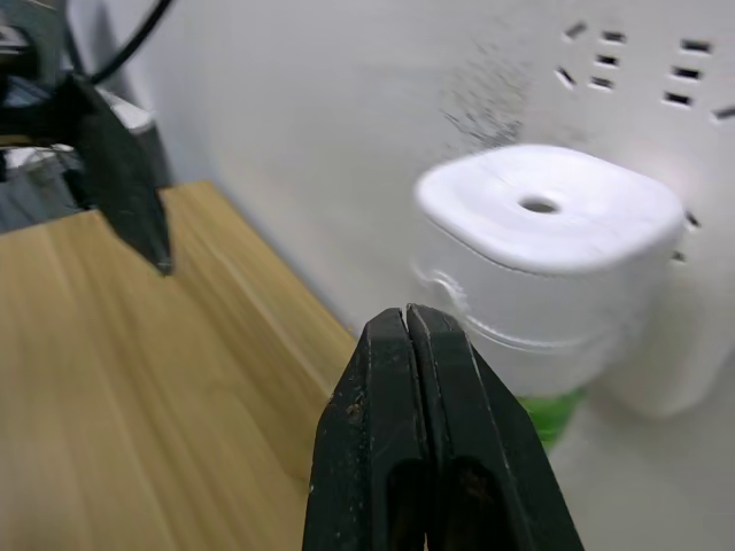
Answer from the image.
Input: Answer this for the image: point (726, 209) closer to the camera than point (298, 253)?
Output: Yes
Input: How far off is point (604, 56) from point (68, 414)? No need to be exact.
Output: 40 cm
Input: Which is farther away in this picture, point (68, 414) or point (479, 225)?
Output: Point (68, 414)
Input: Please determine how far apart point (726, 209) and point (479, 225) are. No need to be exact.
Output: 7 cm
Input: Which of these is closer to the viewer: point (489, 254) or point (15, 455)?
Output: Point (489, 254)
Input: Report the depth value at point (604, 56). No need to be exact.
Output: 13 cm
